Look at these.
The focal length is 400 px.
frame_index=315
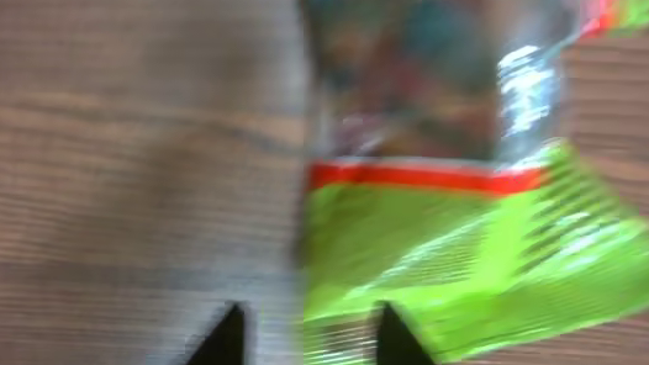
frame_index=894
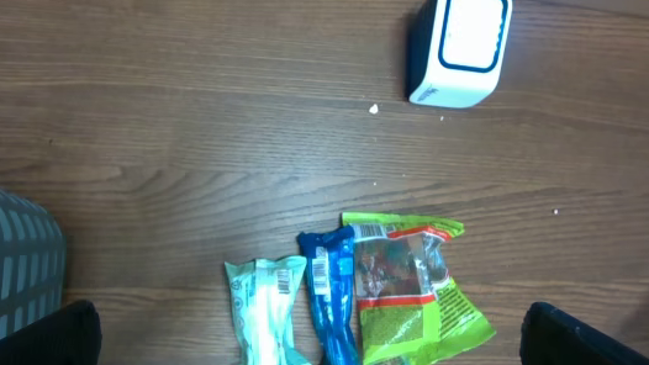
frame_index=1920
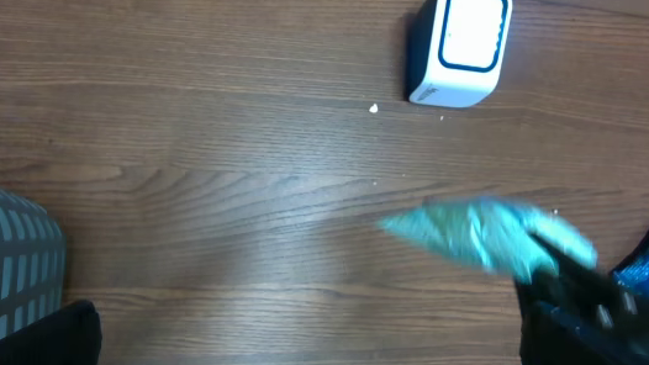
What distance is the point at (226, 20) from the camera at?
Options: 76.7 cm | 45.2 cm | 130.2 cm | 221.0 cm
45.2 cm

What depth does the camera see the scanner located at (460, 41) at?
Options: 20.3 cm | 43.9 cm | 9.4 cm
43.9 cm

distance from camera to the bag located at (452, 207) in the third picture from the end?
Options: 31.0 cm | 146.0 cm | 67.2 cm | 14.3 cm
14.3 cm

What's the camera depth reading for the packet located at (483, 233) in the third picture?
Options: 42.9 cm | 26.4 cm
26.4 cm

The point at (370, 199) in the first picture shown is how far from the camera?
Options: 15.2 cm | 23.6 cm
15.2 cm

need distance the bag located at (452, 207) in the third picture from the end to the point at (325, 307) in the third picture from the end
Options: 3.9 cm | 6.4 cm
6.4 cm

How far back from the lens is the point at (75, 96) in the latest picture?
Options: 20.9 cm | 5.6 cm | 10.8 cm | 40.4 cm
40.4 cm

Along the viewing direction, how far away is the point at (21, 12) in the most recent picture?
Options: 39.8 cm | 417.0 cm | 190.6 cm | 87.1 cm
39.8 cm

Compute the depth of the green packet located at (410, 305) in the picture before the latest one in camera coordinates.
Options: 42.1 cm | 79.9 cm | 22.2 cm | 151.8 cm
42.1 cm

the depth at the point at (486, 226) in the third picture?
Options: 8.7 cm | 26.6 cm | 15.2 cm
26.6 cm

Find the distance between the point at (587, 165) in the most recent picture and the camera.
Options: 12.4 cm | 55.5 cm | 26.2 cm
55.5 cm

